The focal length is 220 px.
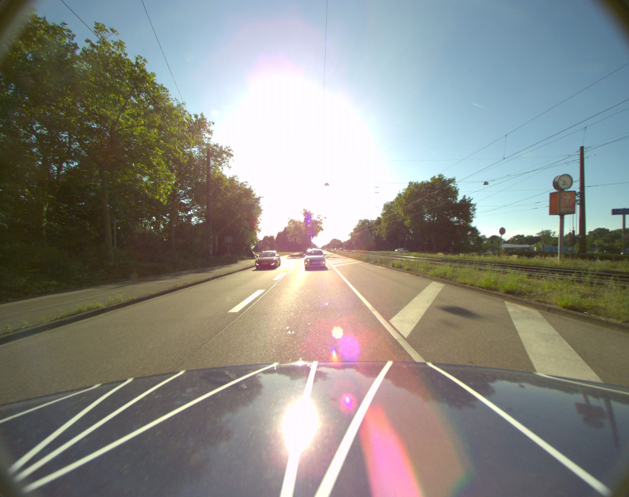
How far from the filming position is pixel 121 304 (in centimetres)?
687

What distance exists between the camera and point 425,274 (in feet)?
33.4

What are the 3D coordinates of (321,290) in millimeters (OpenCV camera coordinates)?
(228, 1548, 8621)

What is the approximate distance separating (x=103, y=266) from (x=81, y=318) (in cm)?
694

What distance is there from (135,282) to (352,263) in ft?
48.7

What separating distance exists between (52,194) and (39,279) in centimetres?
1247

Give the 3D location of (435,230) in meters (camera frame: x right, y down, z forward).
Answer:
(29.99, -5.22, 55.27)

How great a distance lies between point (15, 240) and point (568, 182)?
35.4 meters

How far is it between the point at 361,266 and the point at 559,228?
11816 millimetres

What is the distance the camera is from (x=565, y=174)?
42.1 feet

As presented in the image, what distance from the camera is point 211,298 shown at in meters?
8.15

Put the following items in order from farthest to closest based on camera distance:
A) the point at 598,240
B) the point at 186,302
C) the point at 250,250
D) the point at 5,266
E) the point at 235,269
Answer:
the point at 250,250
the point at 598,240
the point at 235,269
the point at 5,266
the point at 186,302

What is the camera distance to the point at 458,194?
177 feet

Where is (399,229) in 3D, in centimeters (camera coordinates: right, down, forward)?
(2689, -684, 7057)

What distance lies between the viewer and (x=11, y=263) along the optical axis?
8.19 m

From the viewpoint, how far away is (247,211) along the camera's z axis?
37.5m

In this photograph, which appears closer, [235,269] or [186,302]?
[186,302]

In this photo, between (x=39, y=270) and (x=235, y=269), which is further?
(x=235, y=269)

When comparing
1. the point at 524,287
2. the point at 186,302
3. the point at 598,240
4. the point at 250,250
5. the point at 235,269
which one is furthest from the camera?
the point at 250,250

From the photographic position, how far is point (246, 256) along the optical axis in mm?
48070

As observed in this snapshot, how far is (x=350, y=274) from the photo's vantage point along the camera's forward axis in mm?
12407

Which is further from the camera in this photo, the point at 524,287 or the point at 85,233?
the point at 85,233

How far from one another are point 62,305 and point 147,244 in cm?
1791
